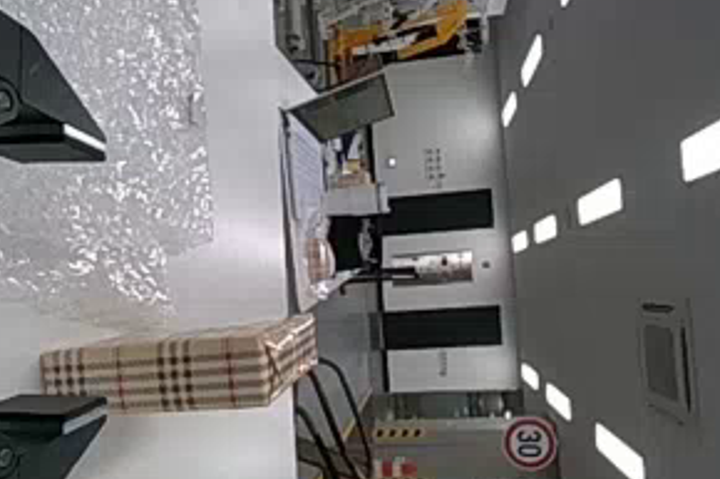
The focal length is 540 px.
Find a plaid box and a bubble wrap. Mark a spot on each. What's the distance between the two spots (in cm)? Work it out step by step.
Plaid box: at (227, 368), depth ≈ 22.5 cm
Bubble wrap: at (55, 234), depth ≈ 24.6 cm
Gap across the image ≈ 10.1 cm
Depth gap = 24.6 - 22.5 = 2.1 cm
Distance = √(gap across the image² + depth gap²) = √(10.1² + 2.1²) = 10.3 cm
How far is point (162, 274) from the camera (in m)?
0.337
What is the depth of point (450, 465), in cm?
776.1
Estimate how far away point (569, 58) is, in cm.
596.8
